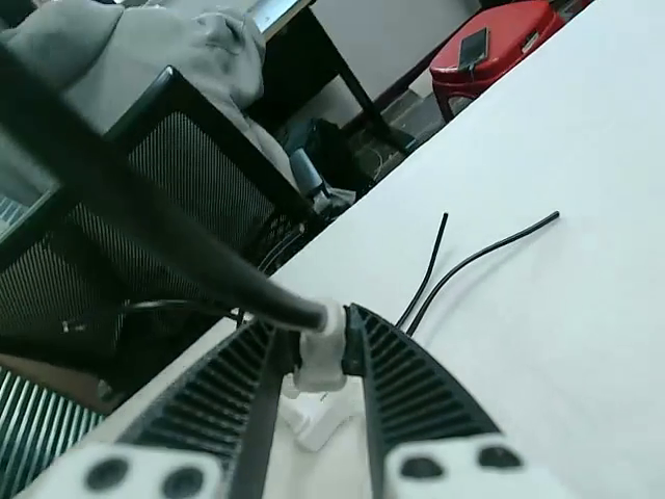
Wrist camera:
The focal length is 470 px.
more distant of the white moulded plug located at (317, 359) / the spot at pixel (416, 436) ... white moulded plug located at (317, 359)
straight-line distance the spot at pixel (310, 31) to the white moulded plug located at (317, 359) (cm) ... 169.3
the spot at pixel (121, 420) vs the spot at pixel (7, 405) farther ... spot at pixel (7, 405)
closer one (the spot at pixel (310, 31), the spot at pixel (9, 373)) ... spot at pixel (9, 373)
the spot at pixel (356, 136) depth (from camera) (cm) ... 206.4
